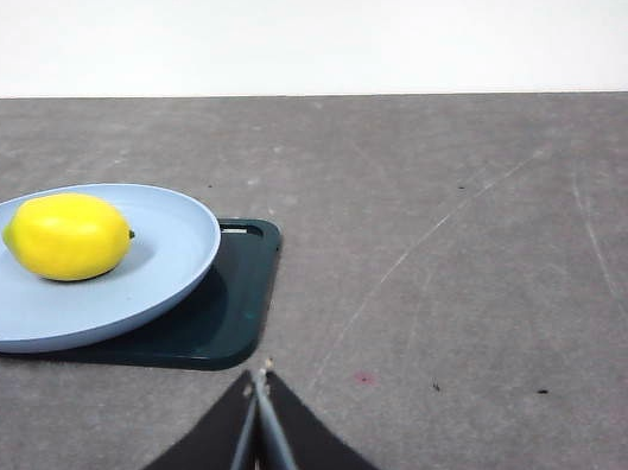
Tell me the width of the lemon seen at <62, 235> in the real world.
roughly 76 millimeters
How far does the lemon seen at <62, 235> lie from the point of view of this shot?
Estimated at 329 millimeters.
The black tray seen at <213, 330> — depth?
Approximately 318 millimeters.
